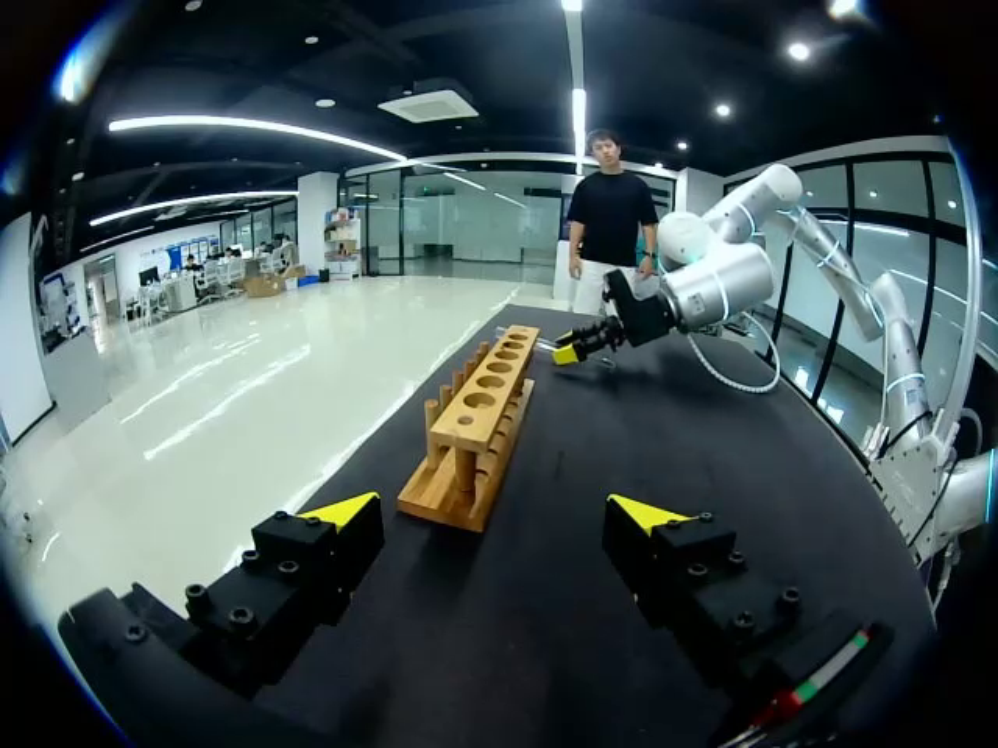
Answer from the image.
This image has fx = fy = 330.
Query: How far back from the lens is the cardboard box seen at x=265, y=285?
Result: About 4.574 m
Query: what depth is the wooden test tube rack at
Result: About 0.205 m
